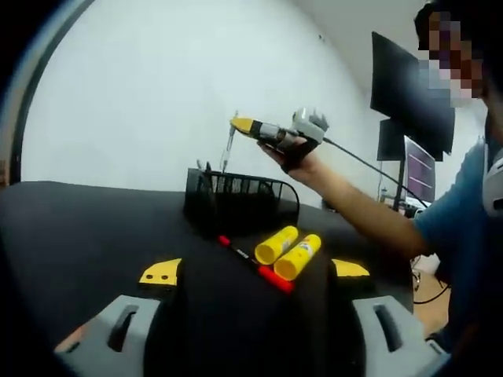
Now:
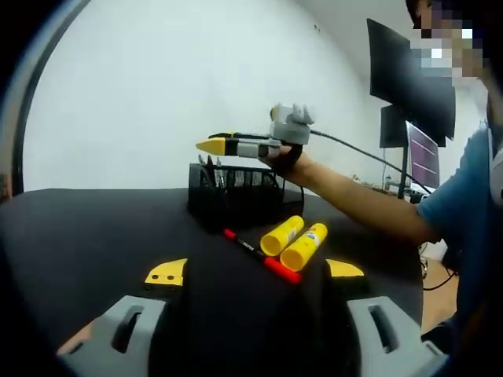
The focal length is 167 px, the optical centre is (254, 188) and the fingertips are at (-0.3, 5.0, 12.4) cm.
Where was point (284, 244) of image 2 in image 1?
[278, 254]
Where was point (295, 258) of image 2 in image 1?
[289, 268]
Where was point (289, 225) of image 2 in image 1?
[284, 235]
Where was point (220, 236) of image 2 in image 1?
[215, 242]
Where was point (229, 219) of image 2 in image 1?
[224, 226]
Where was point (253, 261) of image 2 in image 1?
[247, 268]
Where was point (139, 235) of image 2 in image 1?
[134, 235]
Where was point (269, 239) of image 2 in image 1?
[263, 248]
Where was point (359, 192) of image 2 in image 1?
[361, 198]
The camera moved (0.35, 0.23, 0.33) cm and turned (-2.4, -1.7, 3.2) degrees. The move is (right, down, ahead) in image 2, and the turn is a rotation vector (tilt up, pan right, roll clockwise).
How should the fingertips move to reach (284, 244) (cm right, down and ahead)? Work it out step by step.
Same point in image 1: (278, 254)
Lens distortion: small
Without the rotation = (278, 254) rotated by (2.4, 1.7, -3.2) degrees = (286, 245)
Disparity in x = 286 - 284 = 2 px, too small to triangulate
Estimated depth: about 19.7 cm
Right of the camera: about 3.6 cm
Down from the camera: about 7.0 cm
Offset = (right, down, depth) - fingertips = (3.6, 7.0, 19.7) - (-0.3, 5.0, 12.4) = (3.9, 2.0, 7.3) cm
Would closing now pinch that exact spot? no
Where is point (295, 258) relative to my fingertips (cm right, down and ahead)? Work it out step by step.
Same point in image 1: (289, 268)
Lens distortion: small
Without the rotation = (289, 268) rotated by (2.4, 1.7, -3.2) degrees = (298, 258)
Disparity in x = 298 - 295 = 3 px, too small to triangulate
Estimated depth: about 16.2 cm
Right of the camera: about 4.4 cm
Down from the camera: about 7.4 cm
Offset = (right, down, depth) - fingertips = (4.4, 7.4, 16.2) - (-0.3, 5.0, 12.4) = (4.7, 2.4, 3.8) cm
Would closing now pinch that exact spot? no
